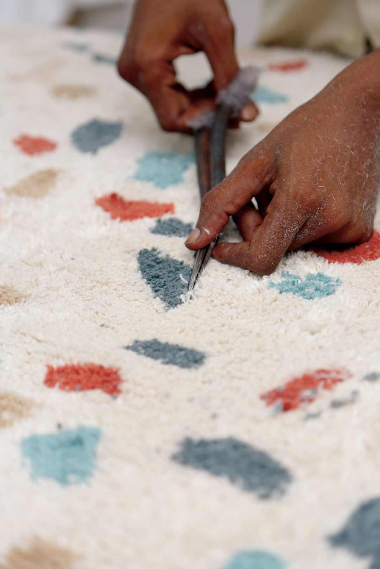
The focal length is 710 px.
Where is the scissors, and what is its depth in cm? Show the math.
Pixel: (216, 148)
Endpoints: (187, 289), (242, 69)
Size in the image = √((242 − 187)² + (289 − 69)²) = 227 px
Physical size ≈ 19.0 cm
Depth = focal length × physical size ÷ size in the image = 710 × 19.0 ÷ 227 = 59.4 cm
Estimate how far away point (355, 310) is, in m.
0.45
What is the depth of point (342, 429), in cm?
38.1
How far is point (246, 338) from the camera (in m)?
0.44
